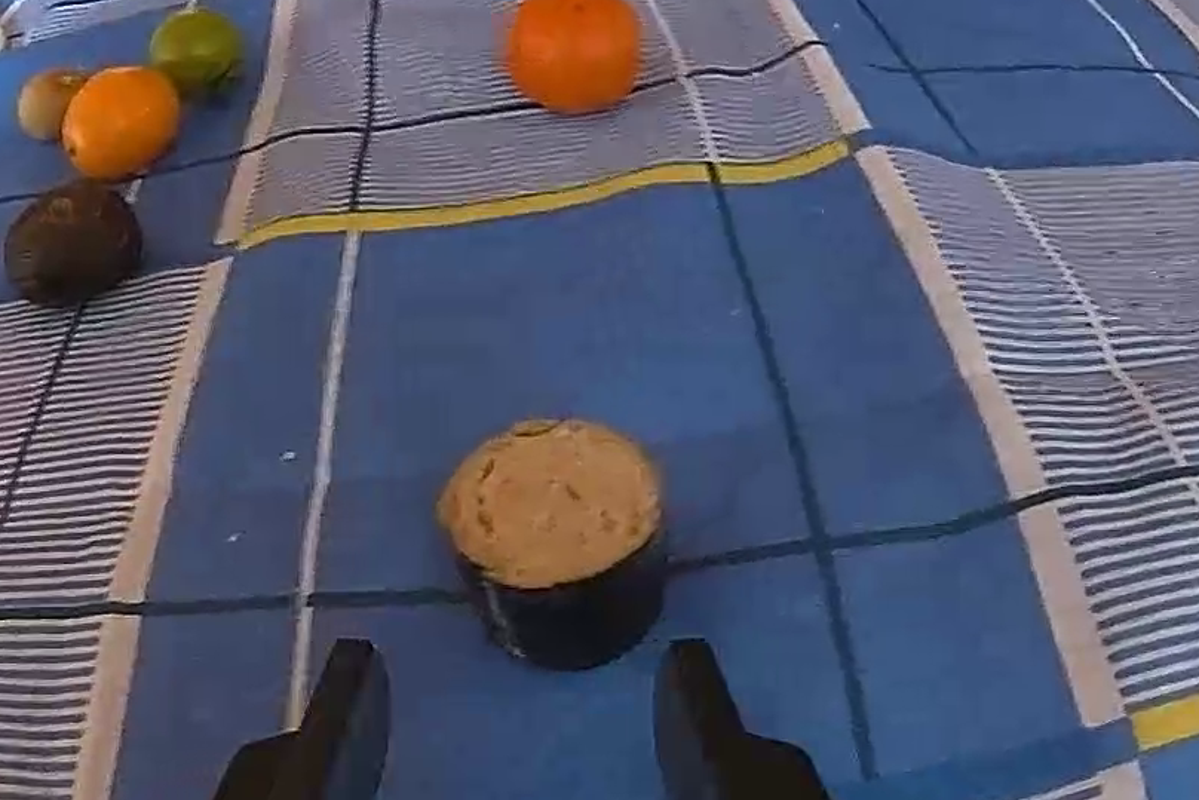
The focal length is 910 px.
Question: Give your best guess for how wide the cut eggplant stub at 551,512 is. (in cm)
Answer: 3.1

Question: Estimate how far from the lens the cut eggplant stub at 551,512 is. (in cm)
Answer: 13.8

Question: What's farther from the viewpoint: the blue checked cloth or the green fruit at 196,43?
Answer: green fruit

